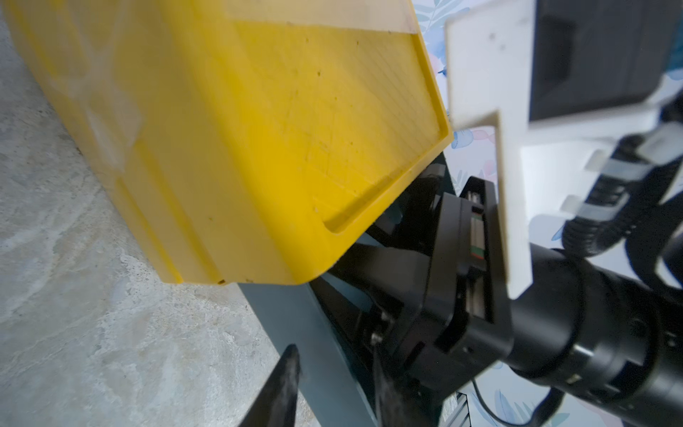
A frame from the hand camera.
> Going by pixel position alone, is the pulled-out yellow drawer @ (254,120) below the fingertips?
No.
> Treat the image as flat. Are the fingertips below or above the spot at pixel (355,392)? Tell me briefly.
The fingertips appear above the spot at pixel (355,392) in the image.
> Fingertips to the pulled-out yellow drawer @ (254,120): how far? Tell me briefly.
Estimated at 8.4 centimeters.
